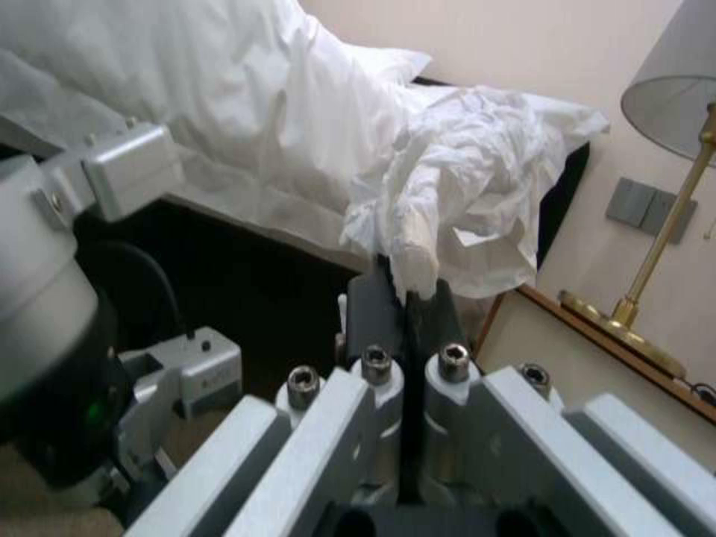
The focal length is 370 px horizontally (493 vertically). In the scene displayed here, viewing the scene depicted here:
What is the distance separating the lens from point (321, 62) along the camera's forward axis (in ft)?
1.481

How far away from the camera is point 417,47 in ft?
5.354

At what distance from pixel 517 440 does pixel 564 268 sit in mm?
1155

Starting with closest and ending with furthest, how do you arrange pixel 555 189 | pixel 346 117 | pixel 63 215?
pixel 63 215
pixel 346 117
pixel 555 189

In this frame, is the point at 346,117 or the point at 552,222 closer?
the point at 346,117

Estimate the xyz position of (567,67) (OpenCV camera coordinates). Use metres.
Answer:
(0.677, -0.500, 1.174)

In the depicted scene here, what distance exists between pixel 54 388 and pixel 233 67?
293 millimetres

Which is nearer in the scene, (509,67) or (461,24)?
(509,67)

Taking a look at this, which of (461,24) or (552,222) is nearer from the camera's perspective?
(552,222)

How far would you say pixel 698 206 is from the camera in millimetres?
905

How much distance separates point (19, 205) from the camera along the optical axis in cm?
14.8

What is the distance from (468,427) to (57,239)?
182 mm

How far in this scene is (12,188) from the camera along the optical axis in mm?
146

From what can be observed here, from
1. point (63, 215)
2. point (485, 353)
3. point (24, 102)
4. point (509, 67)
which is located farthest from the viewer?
point (509, 67)

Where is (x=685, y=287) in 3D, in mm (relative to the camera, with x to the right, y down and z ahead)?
(804, 29, 893)

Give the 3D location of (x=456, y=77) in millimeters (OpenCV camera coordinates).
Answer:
(388, -586, 1453)

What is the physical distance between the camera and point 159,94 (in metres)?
0.336

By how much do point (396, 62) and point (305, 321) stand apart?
1.118m

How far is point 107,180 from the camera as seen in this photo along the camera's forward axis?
0.545 ft

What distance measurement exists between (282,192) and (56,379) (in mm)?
307

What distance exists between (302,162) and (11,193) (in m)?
0.309

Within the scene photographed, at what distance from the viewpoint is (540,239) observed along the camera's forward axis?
1086mm

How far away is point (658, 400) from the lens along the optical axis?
1.890 feet
